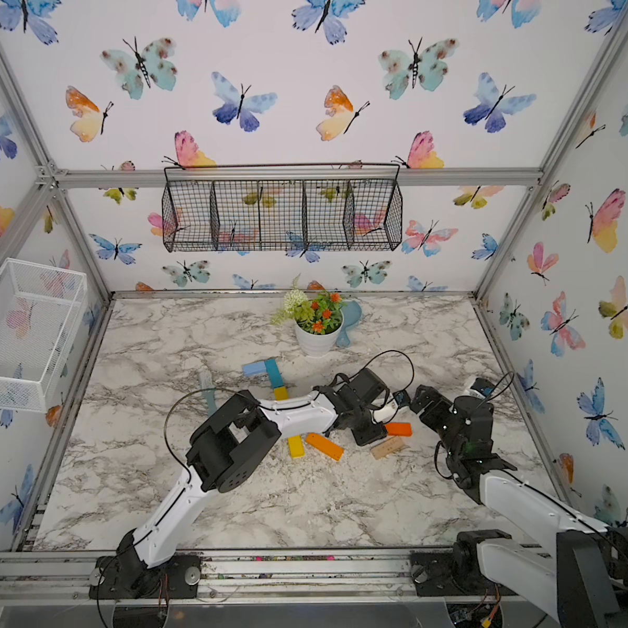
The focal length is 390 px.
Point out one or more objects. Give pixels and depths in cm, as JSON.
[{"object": "white pot with flowers", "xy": [317, 318], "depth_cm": 98.9}]
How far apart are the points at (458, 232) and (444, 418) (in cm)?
58.3
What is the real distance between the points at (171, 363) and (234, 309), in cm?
25.9
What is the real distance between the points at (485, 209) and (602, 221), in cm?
27.7
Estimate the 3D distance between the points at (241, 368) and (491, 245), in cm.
79.9
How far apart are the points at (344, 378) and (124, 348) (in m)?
0.644
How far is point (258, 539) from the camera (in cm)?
80.3
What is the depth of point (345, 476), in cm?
88.0
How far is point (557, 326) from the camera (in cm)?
93.9
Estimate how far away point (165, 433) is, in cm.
54.6
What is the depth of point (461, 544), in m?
0.679
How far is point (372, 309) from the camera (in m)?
1.206
